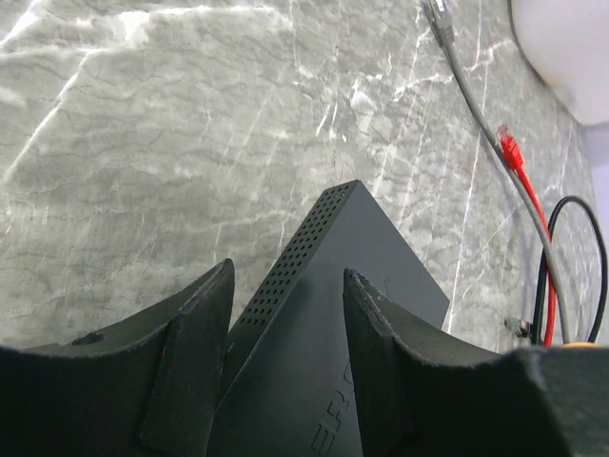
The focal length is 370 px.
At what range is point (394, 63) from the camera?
0.27 m

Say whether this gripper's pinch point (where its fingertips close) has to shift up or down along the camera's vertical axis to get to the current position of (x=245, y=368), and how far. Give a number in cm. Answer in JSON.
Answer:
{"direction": "down", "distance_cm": 3.1}

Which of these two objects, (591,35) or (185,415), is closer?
(185,415)

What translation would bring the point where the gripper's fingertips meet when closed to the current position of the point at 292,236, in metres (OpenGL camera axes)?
(0.001, 0.015, -0.032)

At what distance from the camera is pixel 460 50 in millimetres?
345

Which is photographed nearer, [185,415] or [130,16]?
[185,415]

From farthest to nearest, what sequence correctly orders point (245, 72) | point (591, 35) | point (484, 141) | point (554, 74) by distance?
point (554, 74) → point (591, 35) → point (484, 141) → point (245, 72)

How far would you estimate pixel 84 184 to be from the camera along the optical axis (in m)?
0.13

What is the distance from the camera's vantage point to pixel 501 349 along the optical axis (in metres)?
0.31

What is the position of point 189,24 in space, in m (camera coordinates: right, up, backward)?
(-0.050, 0.092, -0.164)

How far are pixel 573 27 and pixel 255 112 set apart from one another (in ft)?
1.40

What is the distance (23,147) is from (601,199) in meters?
0.78

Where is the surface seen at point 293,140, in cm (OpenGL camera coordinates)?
(-0.5, 4.7, -19.4)

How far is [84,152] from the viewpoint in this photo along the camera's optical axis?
130mm

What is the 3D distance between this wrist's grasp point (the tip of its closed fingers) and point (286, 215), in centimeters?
4.3

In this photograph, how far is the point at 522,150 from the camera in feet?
1.35

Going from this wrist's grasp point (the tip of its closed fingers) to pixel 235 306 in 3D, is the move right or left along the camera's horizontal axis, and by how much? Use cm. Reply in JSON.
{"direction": "left", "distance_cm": 2.3}

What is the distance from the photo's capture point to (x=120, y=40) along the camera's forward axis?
0.471ft

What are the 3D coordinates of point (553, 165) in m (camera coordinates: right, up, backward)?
(0.327, 0.086, -0.481)

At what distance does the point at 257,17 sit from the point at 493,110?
0.932 feet

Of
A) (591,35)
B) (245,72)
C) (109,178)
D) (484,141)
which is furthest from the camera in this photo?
(591,35)

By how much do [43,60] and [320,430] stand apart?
6.67 inches

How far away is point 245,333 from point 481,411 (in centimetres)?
11.1

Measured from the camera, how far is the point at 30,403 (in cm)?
4.5

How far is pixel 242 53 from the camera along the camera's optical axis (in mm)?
181

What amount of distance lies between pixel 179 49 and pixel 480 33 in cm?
35.0

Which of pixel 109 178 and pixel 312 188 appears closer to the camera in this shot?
pixel 109 178
